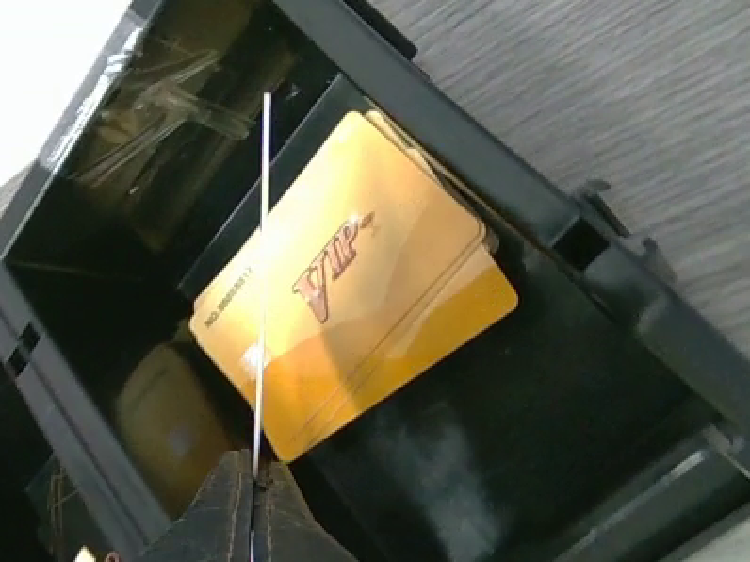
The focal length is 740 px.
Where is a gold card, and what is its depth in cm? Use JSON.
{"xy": [358, 291], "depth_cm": 20.5}
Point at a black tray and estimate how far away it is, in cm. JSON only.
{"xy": [679, 338], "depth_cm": 12.4}
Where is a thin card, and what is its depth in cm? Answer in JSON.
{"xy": [260, 272], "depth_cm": 22.5}
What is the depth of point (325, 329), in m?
0.21
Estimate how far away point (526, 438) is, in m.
0.21
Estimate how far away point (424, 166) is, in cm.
19.6
